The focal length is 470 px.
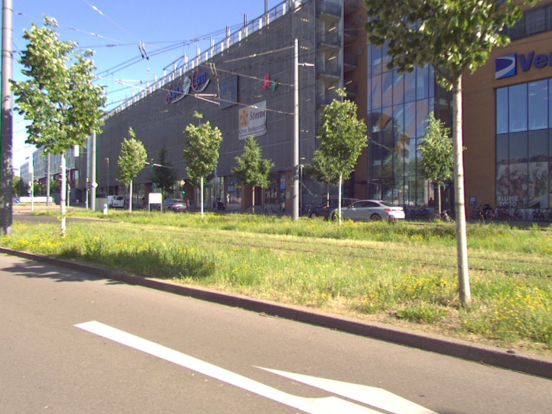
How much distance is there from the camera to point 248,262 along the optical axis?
1016cm

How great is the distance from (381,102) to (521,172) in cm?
1361

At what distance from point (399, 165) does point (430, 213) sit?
7.05 meters

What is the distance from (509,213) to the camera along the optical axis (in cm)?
3461

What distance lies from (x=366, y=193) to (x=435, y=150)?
21348 millimetres

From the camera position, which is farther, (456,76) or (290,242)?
(290,242)

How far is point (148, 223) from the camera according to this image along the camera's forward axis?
92.8 feet

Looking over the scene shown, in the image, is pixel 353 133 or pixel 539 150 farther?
pixel 539 150

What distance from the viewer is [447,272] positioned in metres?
9.48

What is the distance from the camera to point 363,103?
50.3 metres

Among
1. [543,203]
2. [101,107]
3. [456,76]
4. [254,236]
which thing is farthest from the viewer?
[543,203]

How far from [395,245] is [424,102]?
26.7 m

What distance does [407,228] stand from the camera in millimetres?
18542

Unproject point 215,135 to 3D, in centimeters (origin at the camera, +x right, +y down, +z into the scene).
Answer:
(-376, -439, 2968)

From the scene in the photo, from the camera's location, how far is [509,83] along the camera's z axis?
119 feet

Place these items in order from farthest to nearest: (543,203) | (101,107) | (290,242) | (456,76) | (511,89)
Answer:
(511,89) → (543,203) → (290,242) → (101,107) → (456,76)

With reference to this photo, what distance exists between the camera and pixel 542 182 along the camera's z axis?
34653mm

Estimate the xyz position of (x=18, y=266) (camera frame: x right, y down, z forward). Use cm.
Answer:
(-552, 123, 1038)

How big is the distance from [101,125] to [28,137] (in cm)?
192

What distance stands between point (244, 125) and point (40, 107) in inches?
1904

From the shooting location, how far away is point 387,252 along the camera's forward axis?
1376cm

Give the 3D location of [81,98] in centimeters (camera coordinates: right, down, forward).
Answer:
(-531, -291, 1301)

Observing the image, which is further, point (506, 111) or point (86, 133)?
point (506, 111)
